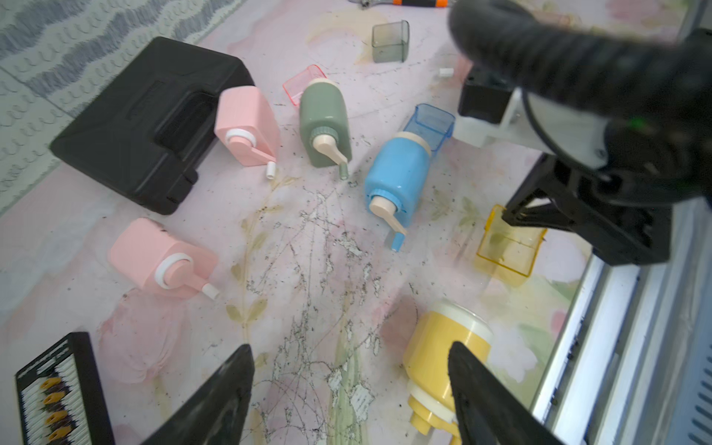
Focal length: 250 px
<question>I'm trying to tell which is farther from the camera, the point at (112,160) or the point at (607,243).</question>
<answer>The point at (112,160)</answer>
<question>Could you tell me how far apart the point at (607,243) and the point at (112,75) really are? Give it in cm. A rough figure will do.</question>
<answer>Roughly 70 centimetres</answer>
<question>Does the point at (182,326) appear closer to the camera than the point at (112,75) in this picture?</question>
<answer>Yes</answer>
